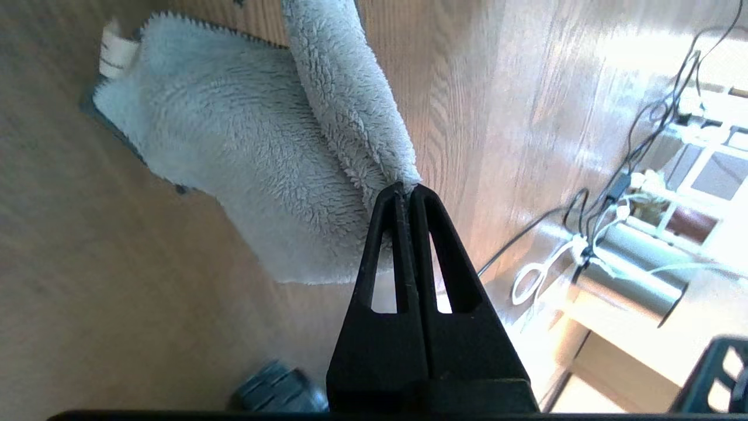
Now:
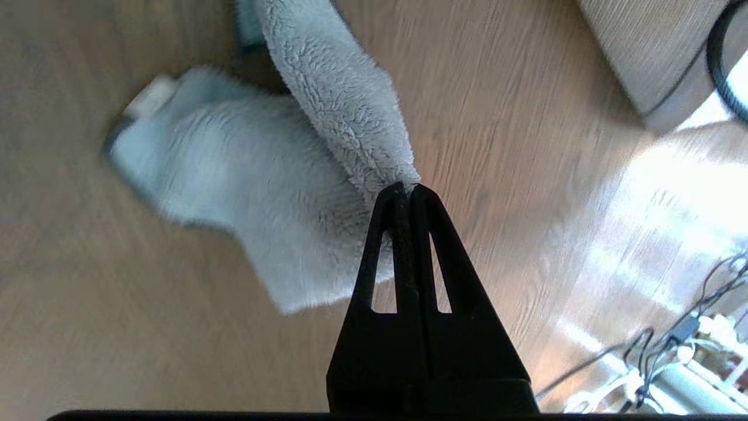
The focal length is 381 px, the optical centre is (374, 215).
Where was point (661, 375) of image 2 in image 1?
[605, 236]
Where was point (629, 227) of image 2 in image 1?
[530, 70]
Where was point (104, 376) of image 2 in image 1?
out of view
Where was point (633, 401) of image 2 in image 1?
[581, 264]
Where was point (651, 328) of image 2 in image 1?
[585, 189]
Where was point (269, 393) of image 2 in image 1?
[112, 297]
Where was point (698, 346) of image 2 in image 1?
[632, 201]
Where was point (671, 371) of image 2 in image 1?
[612, 230]
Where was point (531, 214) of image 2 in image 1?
[399, 48]
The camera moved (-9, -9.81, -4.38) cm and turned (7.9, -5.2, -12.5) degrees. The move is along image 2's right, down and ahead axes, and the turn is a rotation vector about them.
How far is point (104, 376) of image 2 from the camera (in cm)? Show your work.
Same point in image 1: out of view, so can't triangulate
Depth ≈ 23.8 cm
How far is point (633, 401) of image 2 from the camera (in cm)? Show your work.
Same point in image 1: (581, 264)
Lens distortion: small
Without the rotation = (581, 264) rotated by (-7.9, 5.2, 12.5) degrees = (614, 375)
Disparity in y = 375 − 401 = -26 px
Pixels from centre = 375 − 215 = 160 px
Depth = (focal length × move down − pixels from centre × move ahead) / disparity = (381 × (-9.81) − 160 × (-4.38)) / (-26) = (-3737.61 − (-700.8)) / (-26) = -3036.81 / (-26) = 116.8 cm
